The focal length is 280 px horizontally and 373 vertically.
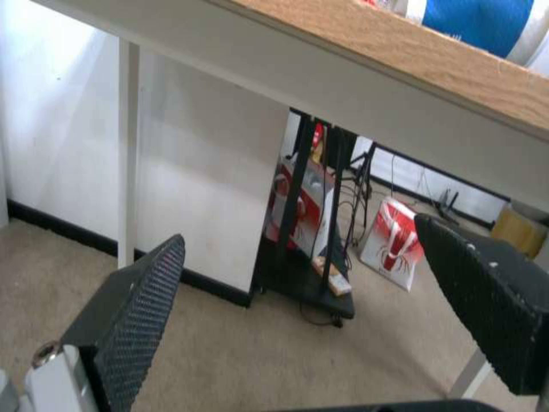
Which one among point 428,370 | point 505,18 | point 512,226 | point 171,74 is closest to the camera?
point 505,18

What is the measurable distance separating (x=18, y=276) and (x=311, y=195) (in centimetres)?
98.1

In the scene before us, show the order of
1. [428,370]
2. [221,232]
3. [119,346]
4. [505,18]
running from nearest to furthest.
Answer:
1. [119,346]
2. [505,18]
3. [221,232]
4. [428,370]

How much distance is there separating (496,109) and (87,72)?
39.89 inches

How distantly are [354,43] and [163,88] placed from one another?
2.604 ft

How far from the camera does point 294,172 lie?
100.7 cm

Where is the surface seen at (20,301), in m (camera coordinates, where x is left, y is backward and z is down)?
(0.734, -0.794, 0.194)

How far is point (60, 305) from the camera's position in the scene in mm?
819

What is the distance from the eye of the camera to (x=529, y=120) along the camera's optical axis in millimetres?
164

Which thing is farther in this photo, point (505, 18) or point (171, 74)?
point (171, 74)

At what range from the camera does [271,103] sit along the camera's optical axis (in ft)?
2.687

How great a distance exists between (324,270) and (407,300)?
60.0 centimetres

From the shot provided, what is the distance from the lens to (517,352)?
68 mm

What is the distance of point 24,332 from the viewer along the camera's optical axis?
734 mm

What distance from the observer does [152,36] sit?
10.23 inches

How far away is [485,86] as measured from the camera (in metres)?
0.161

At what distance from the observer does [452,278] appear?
0.093 meters

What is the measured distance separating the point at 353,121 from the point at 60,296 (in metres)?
0.969

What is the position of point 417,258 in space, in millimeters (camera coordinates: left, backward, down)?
(-737, -1440, 183)

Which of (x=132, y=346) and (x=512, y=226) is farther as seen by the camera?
(x=512, y=226)

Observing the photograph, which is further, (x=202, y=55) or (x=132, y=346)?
(x=202, y=55)

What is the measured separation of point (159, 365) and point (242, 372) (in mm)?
238

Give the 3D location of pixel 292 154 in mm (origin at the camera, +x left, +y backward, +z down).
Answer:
(-81, -1287, -196)
